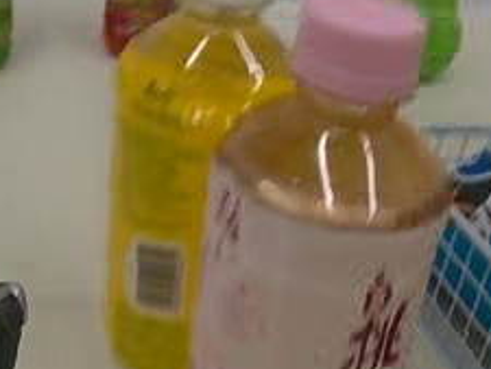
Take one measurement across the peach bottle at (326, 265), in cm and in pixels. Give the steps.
Actual size ≈ 5.8 cm
Edge pixels: (203, 244), (427, 282)
Apparent size = √((427 − 203)² + (282 − 244)²) = 227 px
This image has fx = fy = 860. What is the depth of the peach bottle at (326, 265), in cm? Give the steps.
Distance from the camera = focal length × actual size / apparent size = 860 × 5.8 / 227 = 22.0 cm
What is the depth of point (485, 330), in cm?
31.4
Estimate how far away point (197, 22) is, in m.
0.252
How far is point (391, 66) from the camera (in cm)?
19.3
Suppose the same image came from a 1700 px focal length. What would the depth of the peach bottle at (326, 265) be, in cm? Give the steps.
Distance from the camera = focal length × actual size / apparent size = 1700 × 5.8 / 227 = 43.4 cm
